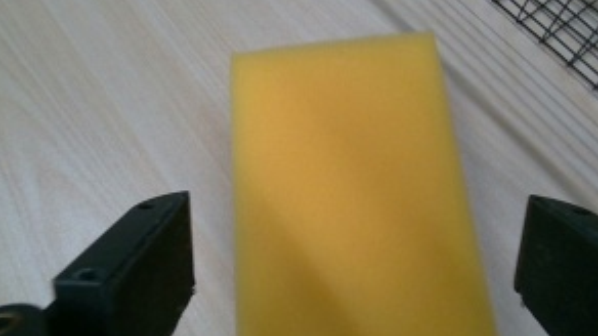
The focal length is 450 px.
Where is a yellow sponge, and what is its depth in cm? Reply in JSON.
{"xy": [363, 312], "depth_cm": 12.1}
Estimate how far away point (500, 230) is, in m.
0.154
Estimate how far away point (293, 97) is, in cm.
14.3
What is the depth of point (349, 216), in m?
0.129
